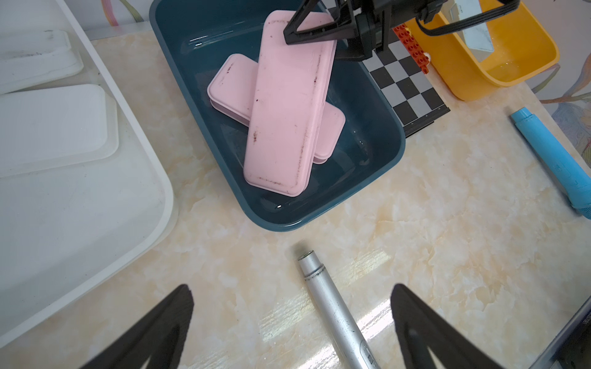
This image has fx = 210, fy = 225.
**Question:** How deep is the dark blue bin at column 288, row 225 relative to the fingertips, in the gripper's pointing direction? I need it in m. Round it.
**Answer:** 0.12 meters

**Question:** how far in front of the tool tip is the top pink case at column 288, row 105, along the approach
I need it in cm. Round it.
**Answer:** 18 centimeters

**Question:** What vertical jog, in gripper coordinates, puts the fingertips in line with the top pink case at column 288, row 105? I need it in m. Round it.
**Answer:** 0.05 meters up

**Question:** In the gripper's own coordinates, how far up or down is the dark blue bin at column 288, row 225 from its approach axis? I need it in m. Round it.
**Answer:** 0.06 meters down

